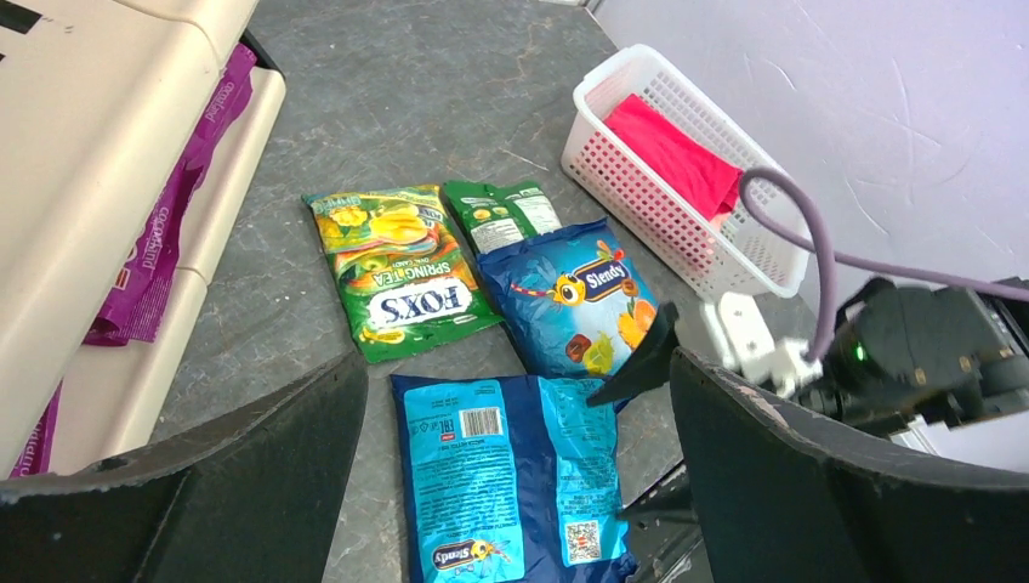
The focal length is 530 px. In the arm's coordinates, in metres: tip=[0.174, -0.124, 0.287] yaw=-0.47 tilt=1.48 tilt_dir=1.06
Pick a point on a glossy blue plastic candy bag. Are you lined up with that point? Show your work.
Glossy blue plastic candy bag: at (512, 498)
Where the gripper would land if lowered vertically: (335, 523)
Error right in the image ≈ 0.116 m
Error up in the image ≈ 0.020 m
Image right, in the arm's axes = (cos(yaw), sin(yaw)) = (cos(-0.47), sin(-0.47)) = (0.892, -0.453)
Image up, in the arm's axes = (-sin(yaw), cos(yaw)) = (0.453, 0.892)
Move = error right × image right + error up × image up = 0.116 × (0.892, -0.453) + 0.020 × (0.453, 0.892) = (0.113, -0.035) m
Target = tip + move = (0.174, -0.124) + (0.113, -0.035) = (0.287, -0.159) m
Length of the move = √(0.113² + (-0.035)²) = 0.118 m
Lined up (within 0.02 m)? 0.118 ≥ 0.02, so no
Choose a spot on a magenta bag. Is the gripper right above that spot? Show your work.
Magenta bag: at (130, 315)
Where the gripper would land if lowered vertically: (335, 523)
Error right in the image ≈ -0.149 m
Error up in the image ≈ 0.094 m
Image right, in the arm's axes = (cos(yaw), sin(yaw)) = (cos(-0.47), sin(-0.47)) = (0.892, -0.453)
Image up, in the arm's axes = (-sin(yaw), cos(yaw)) = (0.453, 0.892)
Move = error right × image right + error up × image up = -0.149 × (0.892, -0.453) + 0.094 × (0.453, 0.892) = (-0.090, 0.151) m
Target = tip + move = (0.174, -0.124) + (-0.090, 0.151) = (0.084, 0.027) m
Length of the move = √((-0.090)² + 0.151²) = 0.176 m
Lined up (within 0.02 m)? 0.176 ≥ 0.02, so no
